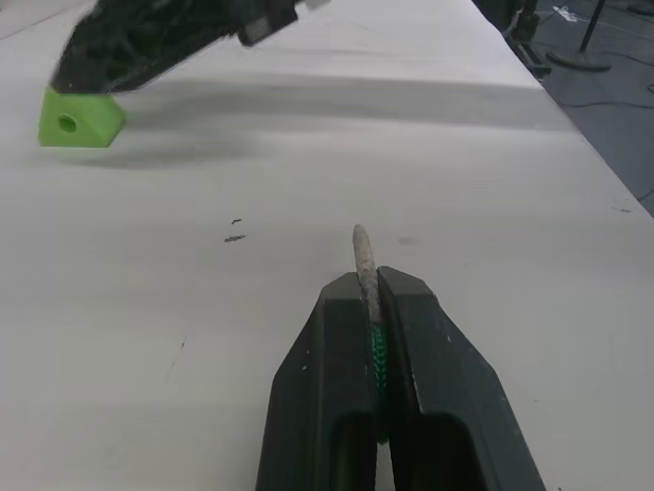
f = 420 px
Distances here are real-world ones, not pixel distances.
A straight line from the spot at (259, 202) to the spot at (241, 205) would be 0.007 metres long.
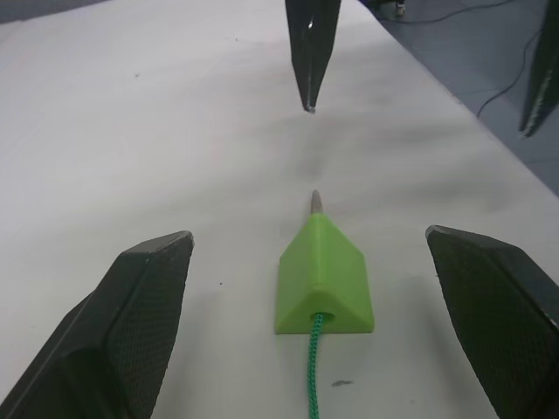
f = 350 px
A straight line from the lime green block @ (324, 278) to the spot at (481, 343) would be 0.040 metres long.
